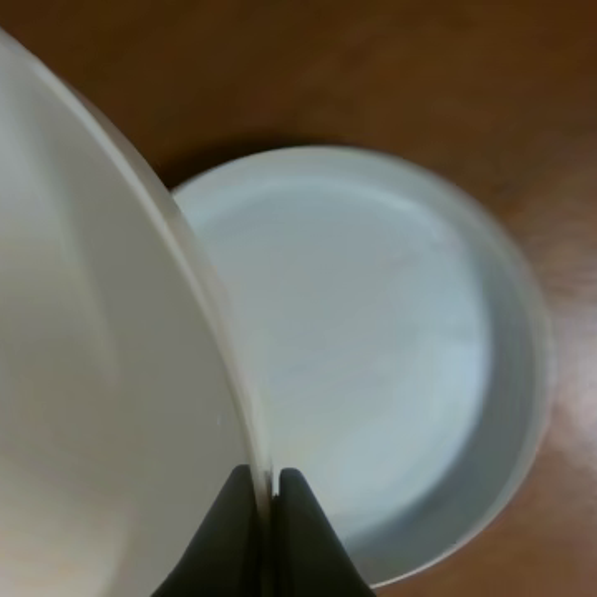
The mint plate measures 12.8 cm across.
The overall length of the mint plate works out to 18.4 cm.
